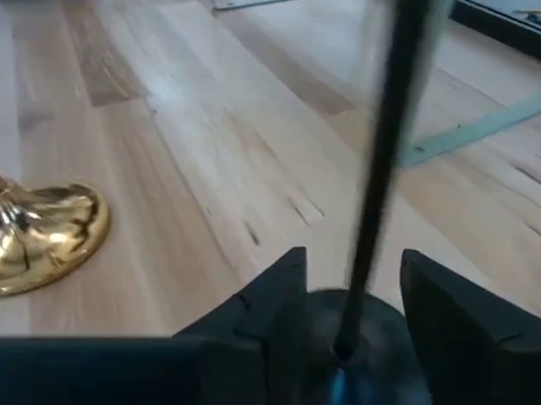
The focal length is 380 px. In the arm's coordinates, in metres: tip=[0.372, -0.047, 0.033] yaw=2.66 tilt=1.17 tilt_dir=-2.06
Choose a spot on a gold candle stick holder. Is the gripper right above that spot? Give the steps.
Gold candle stick holder: pixel (28, 236)
Where the gripper would land: (343, 343)
Error right in the image: about -0.134 m
Error up in the image: about 0.037 m
Image right, in the arm's axes = (cos(yaw), sin(yaw)) = (cos(2.66), sin(2.66)) = (-0.886, 0.463)
Image up, in the arm's axes = (-sin(yaw), cos(yaw)) = (-0.463, -0.886)
Move = error right * image right + error up * image up = -0.134 * (-0.886, 0.463) + 0.037 * (-0.463, -0.886) = (0.102, -0.095) m
Target = tip + move = (0.372, -0.047) + (0.102, -0.095) = (0.474, -0.142) m
Length of the move = sqrt(0.102^2 + (-0.095)^2) = 0.139 m
Lined up (within 0.02 m)? 0.139 >= 0.02, so no
